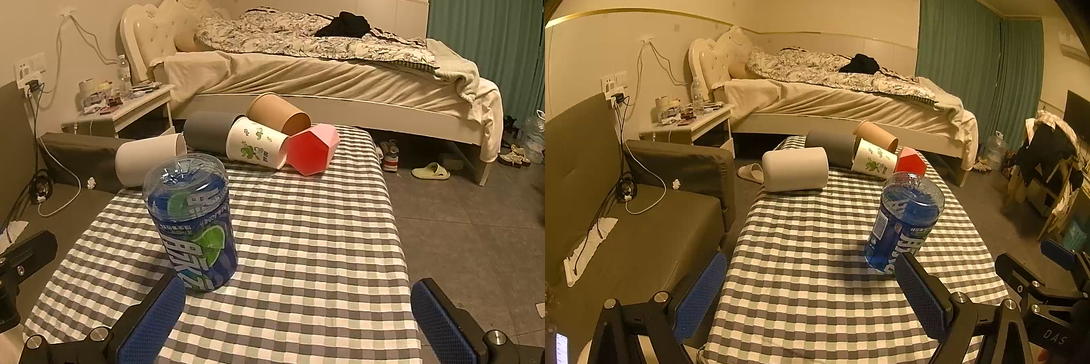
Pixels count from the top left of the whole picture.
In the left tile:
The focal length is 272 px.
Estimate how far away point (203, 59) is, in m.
1.237
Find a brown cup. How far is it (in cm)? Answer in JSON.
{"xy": [278, 112], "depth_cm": 42.8}
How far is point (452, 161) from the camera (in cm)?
147.8
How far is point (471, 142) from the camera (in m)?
1.234
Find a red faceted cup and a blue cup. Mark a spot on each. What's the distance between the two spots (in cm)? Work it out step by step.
Red faceted cup: pixel (312, 148), depth ≈ 37.5 cm
Blue cup: pixel (194, 225), depth ≈ 18.9 cm
Difference in the image plane ≈ 13.1 cm
Depth difference = 37.5 - 18.9 = 18.6 cm
Distance = √(difference in the image plane² + depth difference²) = √(13.1² + 18.6²) = 22.8 cm
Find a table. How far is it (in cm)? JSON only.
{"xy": [300, 344], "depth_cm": 19.4}
